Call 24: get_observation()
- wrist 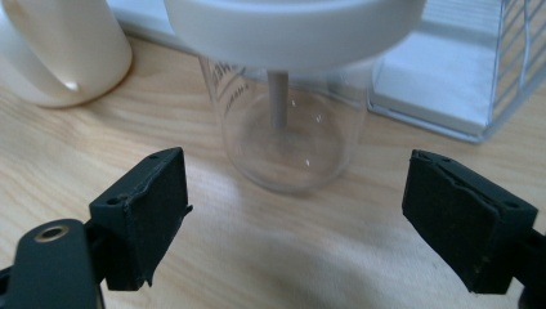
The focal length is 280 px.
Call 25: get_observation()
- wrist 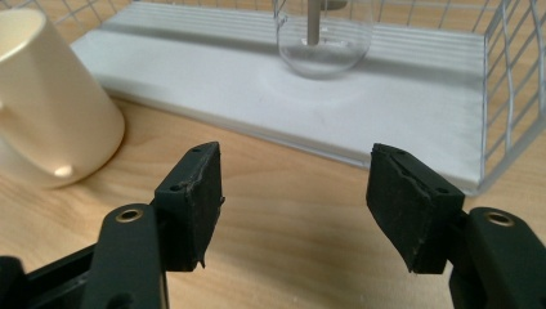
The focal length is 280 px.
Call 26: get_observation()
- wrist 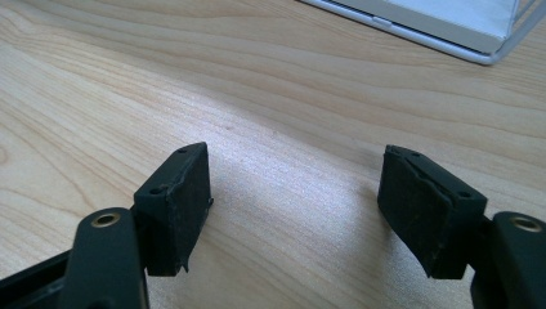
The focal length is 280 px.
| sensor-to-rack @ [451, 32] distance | 14 centimetres. |
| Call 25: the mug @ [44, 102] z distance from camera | 16 centimetres. |
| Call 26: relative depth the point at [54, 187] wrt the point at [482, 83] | -3 centimetres. |
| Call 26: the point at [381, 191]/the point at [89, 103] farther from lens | The point at [89, 103]. |
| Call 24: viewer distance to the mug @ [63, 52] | 17 centimetres. |
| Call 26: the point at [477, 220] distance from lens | 6 centimetres. |
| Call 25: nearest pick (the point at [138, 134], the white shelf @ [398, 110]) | The white shelf @ [398, 110]. |
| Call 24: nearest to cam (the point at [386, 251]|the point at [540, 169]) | The point at [386, 251]. |
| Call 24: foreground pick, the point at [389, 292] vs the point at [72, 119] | The point at [389, 292]. |
